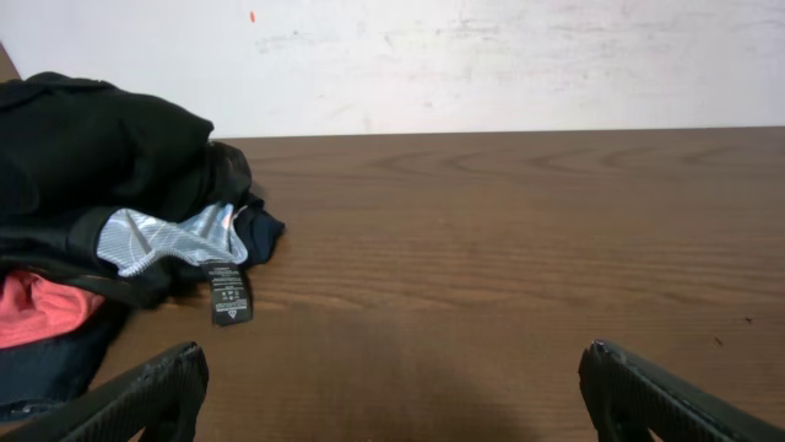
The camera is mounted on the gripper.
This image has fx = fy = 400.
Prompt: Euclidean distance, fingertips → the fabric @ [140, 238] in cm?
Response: 25.7 cm

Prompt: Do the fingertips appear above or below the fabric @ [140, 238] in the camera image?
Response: Below

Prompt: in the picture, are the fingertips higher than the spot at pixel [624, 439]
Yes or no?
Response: Yes

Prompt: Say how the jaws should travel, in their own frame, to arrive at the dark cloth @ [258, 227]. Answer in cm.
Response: Left: 12.5 cm, down: 9.3 cm, forward: 25.3 cm

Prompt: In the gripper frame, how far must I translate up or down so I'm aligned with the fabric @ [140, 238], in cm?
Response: Down: 6.2 cm

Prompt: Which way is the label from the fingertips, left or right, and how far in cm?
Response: Left: 12.5 cm

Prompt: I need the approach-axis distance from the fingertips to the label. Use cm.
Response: 17.2 cm

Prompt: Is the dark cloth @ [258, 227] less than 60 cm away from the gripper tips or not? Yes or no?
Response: Yes

